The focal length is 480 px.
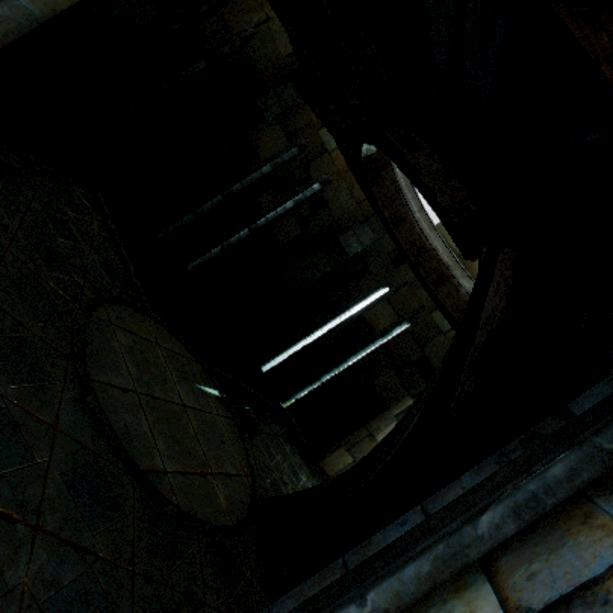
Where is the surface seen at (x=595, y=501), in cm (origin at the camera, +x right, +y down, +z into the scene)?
(97, 65, 154)

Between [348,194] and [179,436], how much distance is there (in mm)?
6271

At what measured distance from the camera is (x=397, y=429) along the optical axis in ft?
17.2

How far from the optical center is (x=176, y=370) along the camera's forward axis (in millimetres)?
7300

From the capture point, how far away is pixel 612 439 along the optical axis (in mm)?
1636

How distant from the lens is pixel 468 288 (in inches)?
293

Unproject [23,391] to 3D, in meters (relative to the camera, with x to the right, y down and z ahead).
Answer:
(-2.27, 0.68, 4.31)

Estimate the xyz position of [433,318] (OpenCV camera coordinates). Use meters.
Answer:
(2.84, 0.25, 10.32)

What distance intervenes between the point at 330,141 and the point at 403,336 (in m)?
4.38

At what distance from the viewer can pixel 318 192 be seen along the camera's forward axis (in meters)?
10.2

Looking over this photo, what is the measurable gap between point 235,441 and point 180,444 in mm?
1668

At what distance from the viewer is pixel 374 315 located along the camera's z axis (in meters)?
10.7

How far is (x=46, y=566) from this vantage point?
3508 mm

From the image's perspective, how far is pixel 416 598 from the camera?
171cm

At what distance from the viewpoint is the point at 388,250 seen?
10650mm

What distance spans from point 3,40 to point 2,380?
8.47 ft
